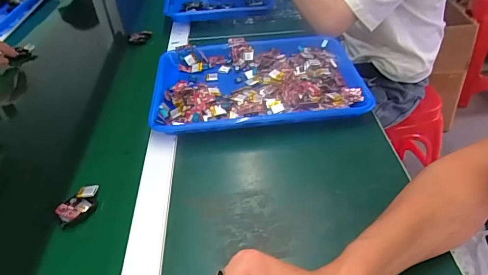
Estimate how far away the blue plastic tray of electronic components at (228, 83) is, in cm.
65.0
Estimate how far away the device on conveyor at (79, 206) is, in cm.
47.0
